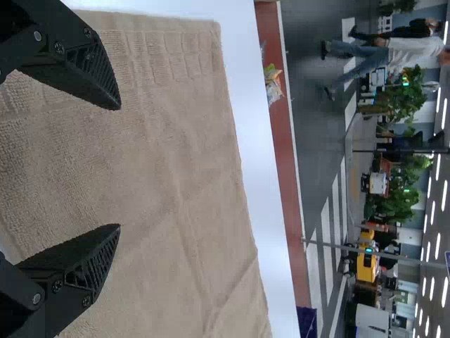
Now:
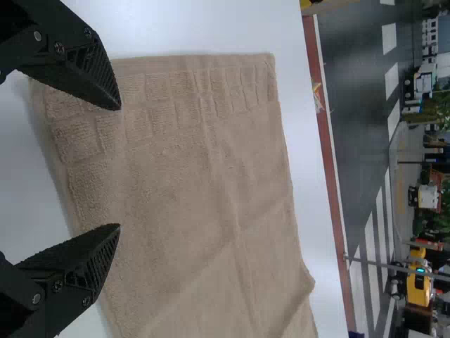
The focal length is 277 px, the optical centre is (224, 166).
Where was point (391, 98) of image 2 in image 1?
[349, 90]
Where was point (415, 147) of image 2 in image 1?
[368, 137]
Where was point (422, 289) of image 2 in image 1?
[369, 266]
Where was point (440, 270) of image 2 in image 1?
[385, 249]
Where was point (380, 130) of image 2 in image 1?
[338, 121]
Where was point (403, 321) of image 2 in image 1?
[353, 296]
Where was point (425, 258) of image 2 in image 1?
[373, 239]
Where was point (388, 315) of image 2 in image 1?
[340, 291]
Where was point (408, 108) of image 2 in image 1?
[363, 100]
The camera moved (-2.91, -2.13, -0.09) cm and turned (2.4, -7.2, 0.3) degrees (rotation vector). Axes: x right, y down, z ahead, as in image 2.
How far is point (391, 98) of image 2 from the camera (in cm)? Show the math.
Match in image 1: (349, 90)
Lens distortion: small
Without the rotation = (349, 90) rotated by (-2.4, 7.2, -0.3) degrees = (392, 97)
Disparity in x = 392 − 391 = 1 px, too small to triangulate
Depth by eye ≈ 624.3 cm
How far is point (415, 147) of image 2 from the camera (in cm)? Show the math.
Match in image 1: (368, 137)
Lens distortion: small
Without the rotation = (368, 137) rotated by (-2.4, 7.2, -0.3) degrees = (415, 146)
Disparity in y = 146 − 147 = -1 px, too small to triangulate
Depth by eye ≈ 805.8 cm
